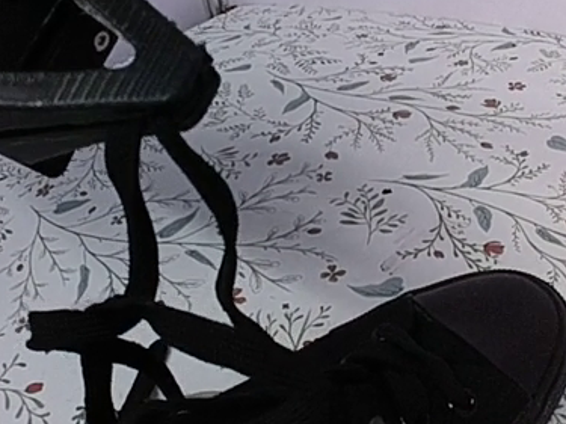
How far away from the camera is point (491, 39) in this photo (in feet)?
1.588

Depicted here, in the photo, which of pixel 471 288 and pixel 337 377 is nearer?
pixel 337 377

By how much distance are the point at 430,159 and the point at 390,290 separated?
12.0 cm

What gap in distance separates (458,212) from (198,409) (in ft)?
0.652

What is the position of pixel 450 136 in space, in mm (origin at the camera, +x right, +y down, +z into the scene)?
(120, -53, 354)

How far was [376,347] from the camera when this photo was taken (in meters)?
0.171

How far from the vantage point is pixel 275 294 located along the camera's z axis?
0.267 meters

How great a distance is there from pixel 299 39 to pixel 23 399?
1.588 feet

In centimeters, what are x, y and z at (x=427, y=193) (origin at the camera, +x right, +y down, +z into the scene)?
(8.9, -1.1, 30.9)

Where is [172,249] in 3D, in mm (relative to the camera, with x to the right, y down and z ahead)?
(-68, 24, 314)

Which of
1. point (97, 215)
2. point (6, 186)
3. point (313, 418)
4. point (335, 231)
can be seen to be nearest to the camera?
point (313, 418)

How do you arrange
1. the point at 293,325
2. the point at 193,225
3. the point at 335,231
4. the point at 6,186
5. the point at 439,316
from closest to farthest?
the point at 439,316 < the point at 293,325 < the point at 335,231 < the point at 193,225 < the point at 6,186

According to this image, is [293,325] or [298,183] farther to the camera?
[298,183]

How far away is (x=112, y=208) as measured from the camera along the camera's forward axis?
36.7cm

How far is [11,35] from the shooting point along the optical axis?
12.0cm

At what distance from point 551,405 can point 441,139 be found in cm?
23.2

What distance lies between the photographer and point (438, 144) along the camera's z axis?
35.0cm

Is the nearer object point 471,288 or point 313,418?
point 313,418

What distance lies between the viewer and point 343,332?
20.0cm

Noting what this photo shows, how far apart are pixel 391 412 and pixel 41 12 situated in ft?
0.512

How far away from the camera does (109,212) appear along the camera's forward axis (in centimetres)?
36.3

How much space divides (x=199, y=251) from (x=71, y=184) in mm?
169

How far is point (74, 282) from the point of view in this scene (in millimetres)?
306
